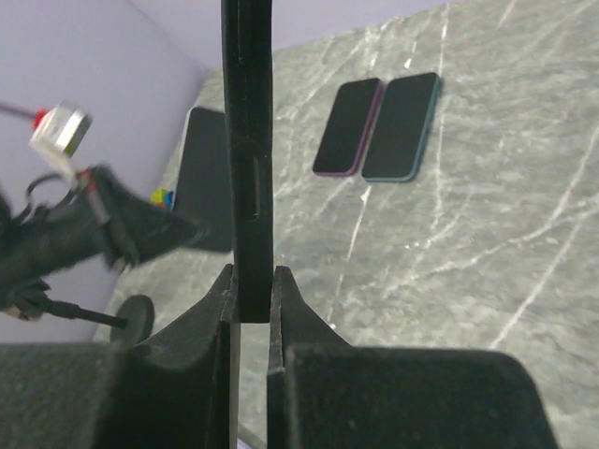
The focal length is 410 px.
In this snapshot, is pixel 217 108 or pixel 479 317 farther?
pixel 217 108

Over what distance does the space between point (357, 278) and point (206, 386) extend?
0.411 meters

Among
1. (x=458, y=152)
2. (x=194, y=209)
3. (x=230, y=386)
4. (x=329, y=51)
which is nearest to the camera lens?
(x=230, y=386)

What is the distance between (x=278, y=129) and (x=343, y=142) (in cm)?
15.1

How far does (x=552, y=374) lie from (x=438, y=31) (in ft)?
1.398

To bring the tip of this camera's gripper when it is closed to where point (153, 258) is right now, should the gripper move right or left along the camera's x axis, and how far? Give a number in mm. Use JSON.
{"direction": "left", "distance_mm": 127}

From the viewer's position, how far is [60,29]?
0.704m

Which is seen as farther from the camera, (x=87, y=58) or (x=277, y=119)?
(x=87, y=58)

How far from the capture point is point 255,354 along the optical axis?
51.4cm

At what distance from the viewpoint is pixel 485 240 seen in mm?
402

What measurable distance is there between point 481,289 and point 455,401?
39.1 cm

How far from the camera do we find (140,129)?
0.837 m

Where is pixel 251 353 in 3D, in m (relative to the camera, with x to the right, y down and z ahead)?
(-0.063, 0.165, 0.520)

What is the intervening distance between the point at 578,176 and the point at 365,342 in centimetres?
25.4

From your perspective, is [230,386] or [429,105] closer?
[230,386]

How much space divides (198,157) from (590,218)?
1.175 feet

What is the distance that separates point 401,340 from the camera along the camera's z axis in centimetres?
41.3

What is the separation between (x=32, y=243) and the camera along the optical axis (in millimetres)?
338

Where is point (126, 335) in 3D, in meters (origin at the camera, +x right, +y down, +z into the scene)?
(-0.294, 0.188, 0.672)

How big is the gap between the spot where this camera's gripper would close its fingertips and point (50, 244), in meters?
0.281

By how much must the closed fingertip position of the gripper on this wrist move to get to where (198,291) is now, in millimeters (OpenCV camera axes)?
(-143, 87, 479)

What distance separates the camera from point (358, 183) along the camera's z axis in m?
0.521

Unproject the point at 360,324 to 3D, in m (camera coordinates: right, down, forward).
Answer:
(0.066, 0.108, 0.446)

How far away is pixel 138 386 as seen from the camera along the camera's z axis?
44mm

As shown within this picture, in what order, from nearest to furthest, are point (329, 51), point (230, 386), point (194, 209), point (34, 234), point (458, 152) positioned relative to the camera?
point (230, 386), point (34, 234), point (194, 209), point (458, 152), point (329, 51)

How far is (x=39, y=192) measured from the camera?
707mm

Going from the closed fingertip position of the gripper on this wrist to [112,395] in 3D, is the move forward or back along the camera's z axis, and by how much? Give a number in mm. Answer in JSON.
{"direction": "back", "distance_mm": 111}
